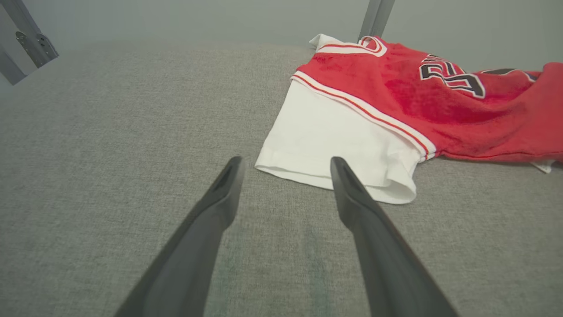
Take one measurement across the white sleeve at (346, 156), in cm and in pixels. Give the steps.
Physical size: about 12.3 cm
Edges: (274, 124), (415, 188)
Size in pixels = sqrt((415 - 274)^2 + (188 - 124)^2) = 155 px
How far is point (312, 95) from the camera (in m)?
0.23
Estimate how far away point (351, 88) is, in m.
0.24
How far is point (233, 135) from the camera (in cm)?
18.9
